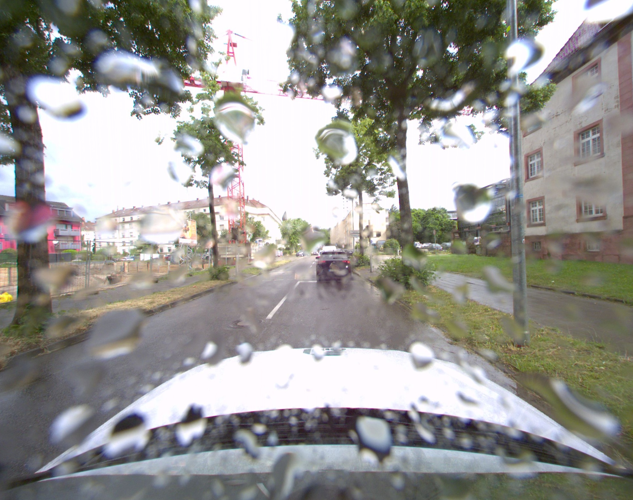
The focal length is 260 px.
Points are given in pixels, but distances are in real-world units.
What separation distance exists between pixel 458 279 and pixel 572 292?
3.95 meters

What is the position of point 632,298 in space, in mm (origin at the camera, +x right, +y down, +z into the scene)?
(6642, 1014, 5380)

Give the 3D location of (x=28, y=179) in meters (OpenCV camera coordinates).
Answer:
(-5.47, -1.34, 5.07)

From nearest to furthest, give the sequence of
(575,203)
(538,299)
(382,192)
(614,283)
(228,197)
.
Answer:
1. (538,299)
2. (614,283)
3. (575,203)
4. (382,192)
5. (228,197)

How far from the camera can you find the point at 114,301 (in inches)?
342

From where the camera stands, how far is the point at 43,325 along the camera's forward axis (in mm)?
4980

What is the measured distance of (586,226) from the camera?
14.8m

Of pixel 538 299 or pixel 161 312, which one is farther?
pixel 161 312

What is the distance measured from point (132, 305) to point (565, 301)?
1111cm

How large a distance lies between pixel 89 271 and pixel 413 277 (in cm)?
1179

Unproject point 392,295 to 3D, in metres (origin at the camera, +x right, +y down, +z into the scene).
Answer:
(2.51, 1.48, 8.58)

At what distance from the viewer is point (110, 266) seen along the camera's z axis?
179 ft

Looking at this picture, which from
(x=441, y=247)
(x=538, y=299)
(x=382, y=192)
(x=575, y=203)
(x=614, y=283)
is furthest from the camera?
(x=441, y=247)

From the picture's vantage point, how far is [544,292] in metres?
6.97

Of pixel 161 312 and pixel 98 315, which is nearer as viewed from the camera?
pixel 98 315

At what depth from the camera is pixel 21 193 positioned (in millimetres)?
5023

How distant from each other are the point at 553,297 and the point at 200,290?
1134 centimetres

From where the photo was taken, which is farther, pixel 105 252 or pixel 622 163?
pixel 622 163

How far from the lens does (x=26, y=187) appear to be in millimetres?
5058

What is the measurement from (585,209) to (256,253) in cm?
3670

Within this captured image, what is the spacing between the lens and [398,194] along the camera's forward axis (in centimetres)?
941

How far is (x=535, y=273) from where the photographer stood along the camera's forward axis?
975 centimetres

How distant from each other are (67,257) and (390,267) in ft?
193
